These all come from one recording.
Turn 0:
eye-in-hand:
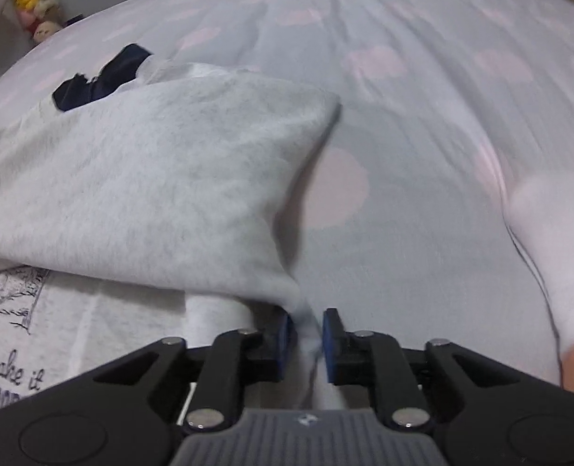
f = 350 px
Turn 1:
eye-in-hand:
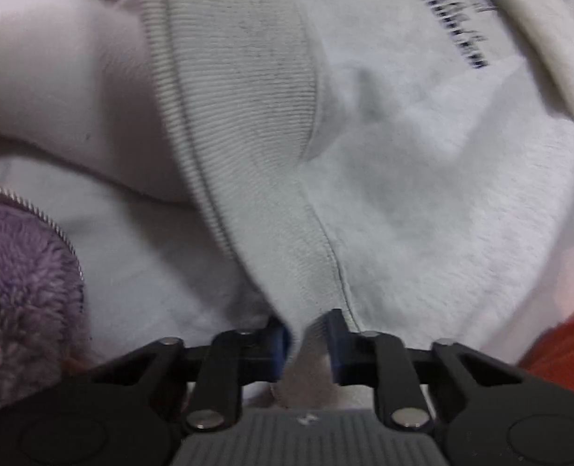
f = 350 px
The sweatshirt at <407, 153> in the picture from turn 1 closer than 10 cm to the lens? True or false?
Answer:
False.
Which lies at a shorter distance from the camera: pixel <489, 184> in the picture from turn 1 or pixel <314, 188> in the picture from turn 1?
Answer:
Pixel <314, 188> in the picture from turn 1.
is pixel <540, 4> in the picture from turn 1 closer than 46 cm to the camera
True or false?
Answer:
True.
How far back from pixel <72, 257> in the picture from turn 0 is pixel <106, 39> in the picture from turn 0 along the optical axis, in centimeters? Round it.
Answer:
40 cm.
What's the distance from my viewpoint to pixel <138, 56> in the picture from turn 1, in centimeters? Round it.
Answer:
12 cm.
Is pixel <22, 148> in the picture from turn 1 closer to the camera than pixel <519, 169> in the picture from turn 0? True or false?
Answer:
True.
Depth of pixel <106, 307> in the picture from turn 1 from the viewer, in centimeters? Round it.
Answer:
13 cm.
